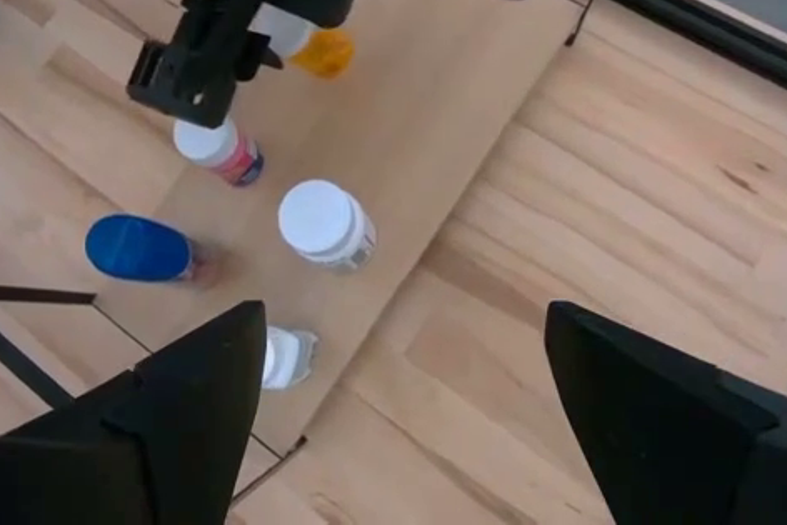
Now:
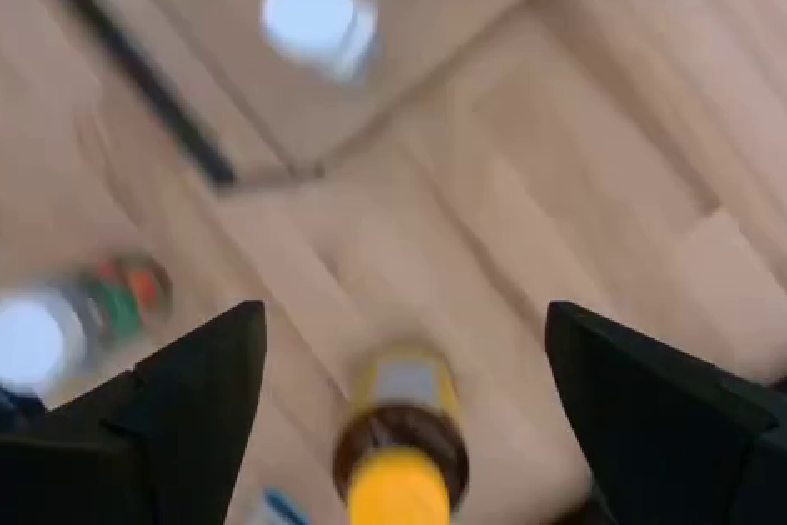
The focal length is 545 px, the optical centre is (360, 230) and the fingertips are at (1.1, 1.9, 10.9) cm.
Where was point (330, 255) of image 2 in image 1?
[330, 512]
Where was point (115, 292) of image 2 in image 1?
out of view
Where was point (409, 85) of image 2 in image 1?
[351, 356]
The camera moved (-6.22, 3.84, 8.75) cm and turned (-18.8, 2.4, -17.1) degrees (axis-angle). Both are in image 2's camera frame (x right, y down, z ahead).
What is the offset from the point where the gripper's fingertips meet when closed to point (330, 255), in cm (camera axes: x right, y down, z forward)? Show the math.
Same point in image 1: (330, 512)
Lens distortion: small
Corrected for the turn = (330, 512) rotated by (18.8, -2.4, 17.1) degrees = (262, 293)
Shift in x = 262 - 330 = -68 px
Pixels from centre = 262 - 360 = -98 px
Depth = (focal length × move right - pixels from centre × move ahead) / shift = (545 × (-6.22) - (-98) × 8.75) / (-68) = (-3389.9 - (-857.5)) / (-68) = -2532.4 / (-68) = 37.2 cm
Right of the camera = (x - centre x) × depth / focal length = (330 - 360) × 37.2 / 545 = -2.0 cm
Down from the camera = (y - centre y) × depth / focal length = (255 - 230) × 37.2 / 545 = 1.7 cm
Offset = (right, down, depth) - fingertips = (-2.0, 1.7, 37.2) - (1.1, 1.9, 10.9) = (-3.1, -0.2, 26.3) cm
If I closed now, would that point be between the fingertips? no
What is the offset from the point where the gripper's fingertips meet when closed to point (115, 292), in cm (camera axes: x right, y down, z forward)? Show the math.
Same point in image 1: out of view, so can't triangulate
Estimated depth ≈ 32.3 cm
Right of the camera = (x - centre x) × depth / focal length = (115 - 360) × 32.3 / 545 = -14.5 cm
Down from the camera = (y - centre y) × depth / focal length = (292 - 230) × 32.3 / 545 = 3.7 cm
Offset = (right, down, depth) - fingertips = (-14.5, 3.7, 32.3) - (1.1, 1.9, 10.9) = (-15.6, 1.8, 21.4) cm
If I closed now, would that point be between the fingertips? no
